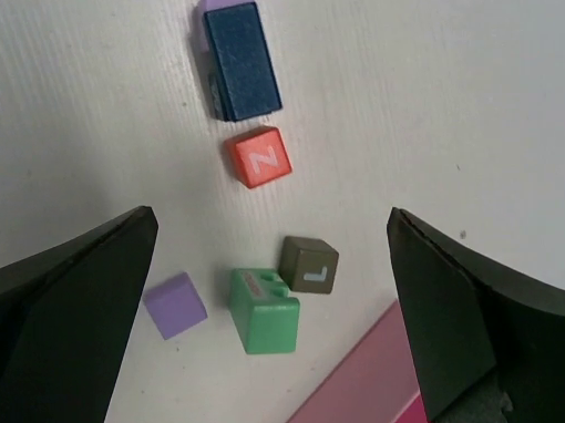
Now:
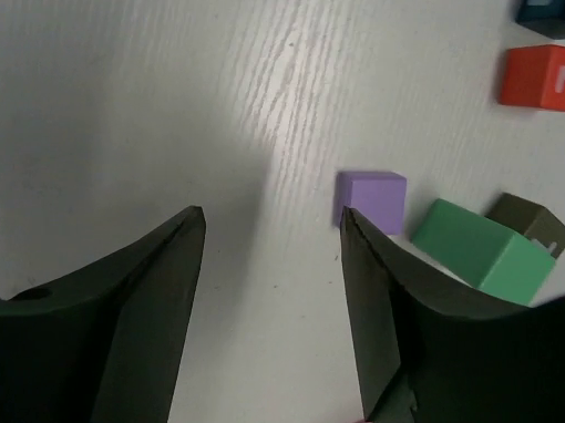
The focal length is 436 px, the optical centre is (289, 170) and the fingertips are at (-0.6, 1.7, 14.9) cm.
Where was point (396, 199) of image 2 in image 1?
[189, 302]
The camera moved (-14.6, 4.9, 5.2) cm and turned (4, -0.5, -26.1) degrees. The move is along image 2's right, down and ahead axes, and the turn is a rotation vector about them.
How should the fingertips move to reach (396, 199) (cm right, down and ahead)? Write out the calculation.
Match in image 1: (189, 302)
Lens distortion: small
Without the rotation = (189, 302) rotated by (-4, 0.5, 26.1) degrees = (135, 276)
Disparity in x = 135 - 396 = -261 px
Pixels from centre = 135 - 289 = -154 px
Depth = (focal length × move right - pixels from centre × move ahead) / disparity = (436 × (-14.6) - (-154) × 5.2) / (-261) = (-6365.6 - (-800.8)) / (-261) = -5564.8 / (-261) = 21.3 cm
Right of the camera = (x - centre x) × depth / focal length = (396 - 289) × 21.3 / 436 = 5.2 cm
Down from the camera = (y - centre y) × depth / focal length = (199 - 170) × 21.3 / 436 = 1.4 cm
From the fingertips = (right, down, depth) - fingertips = (5.2, 1.4, 21.3) - (-0.6, 1.7, 14.9) = (5.8, -0.3, 6.4) cm
Would closing now pinch that exact spot? no
